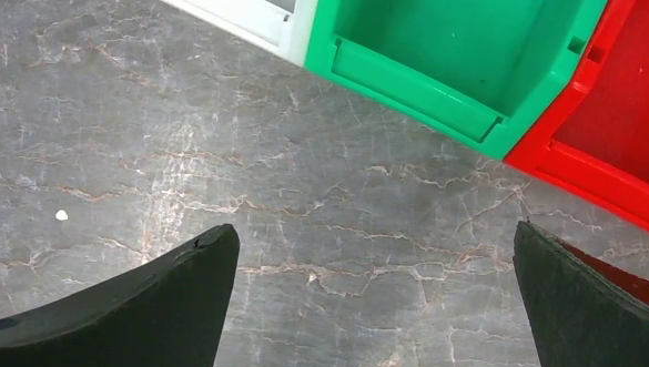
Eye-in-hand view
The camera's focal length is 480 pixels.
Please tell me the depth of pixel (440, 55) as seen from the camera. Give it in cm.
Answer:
28.3 cm
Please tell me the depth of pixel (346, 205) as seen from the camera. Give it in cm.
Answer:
29.5 cm
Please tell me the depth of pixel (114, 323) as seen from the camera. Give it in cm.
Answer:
8.6 cm
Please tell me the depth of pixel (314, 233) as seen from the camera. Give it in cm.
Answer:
29.8 cm
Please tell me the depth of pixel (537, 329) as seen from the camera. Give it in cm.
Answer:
12.4 cm
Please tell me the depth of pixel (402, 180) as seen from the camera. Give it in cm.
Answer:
29.1 cm
